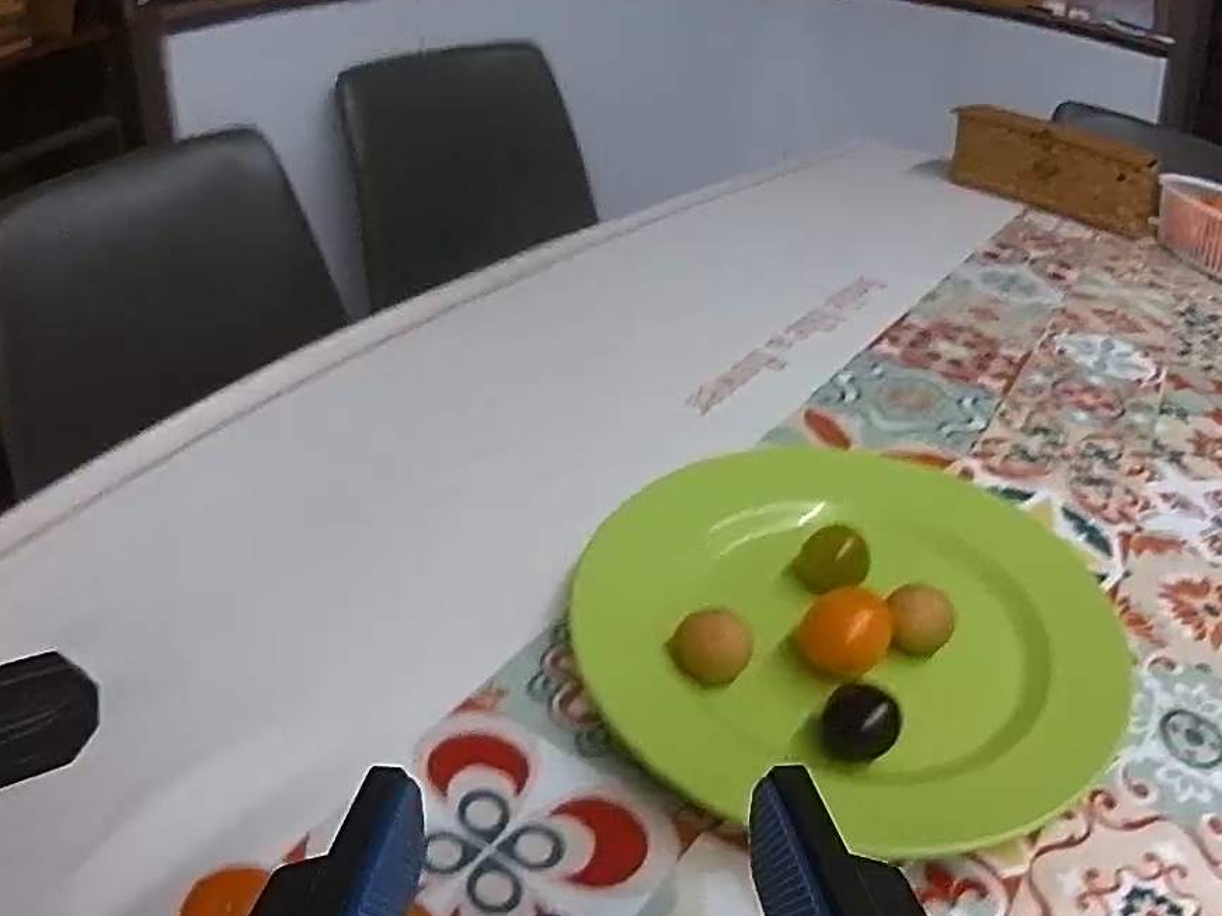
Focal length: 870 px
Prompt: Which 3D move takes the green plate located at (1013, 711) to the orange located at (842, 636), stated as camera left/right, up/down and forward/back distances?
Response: 2.7 inches left, 1.2 inches up and 0.2 inches forward

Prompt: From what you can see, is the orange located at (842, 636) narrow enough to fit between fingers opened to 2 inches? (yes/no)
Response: yes

